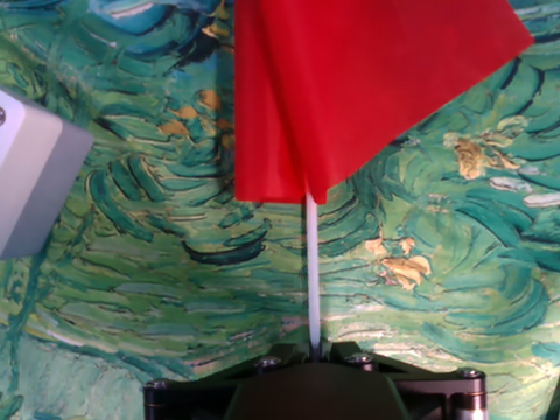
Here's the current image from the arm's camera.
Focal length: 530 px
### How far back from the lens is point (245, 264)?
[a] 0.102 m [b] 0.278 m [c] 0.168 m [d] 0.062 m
b

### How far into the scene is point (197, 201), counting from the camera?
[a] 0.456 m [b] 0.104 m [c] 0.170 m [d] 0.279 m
d

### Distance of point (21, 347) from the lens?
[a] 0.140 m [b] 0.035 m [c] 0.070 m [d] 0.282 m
d

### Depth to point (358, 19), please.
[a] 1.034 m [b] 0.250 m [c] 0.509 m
b

